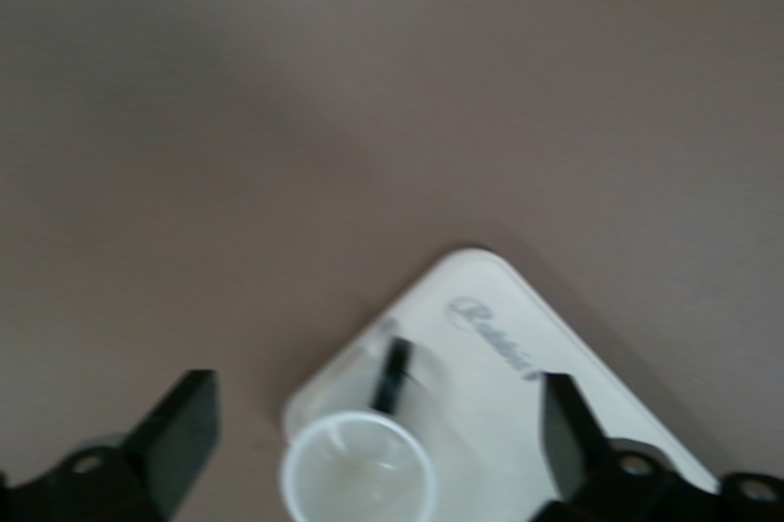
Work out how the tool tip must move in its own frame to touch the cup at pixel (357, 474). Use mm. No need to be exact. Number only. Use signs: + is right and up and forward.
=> (-32, -165, 226)
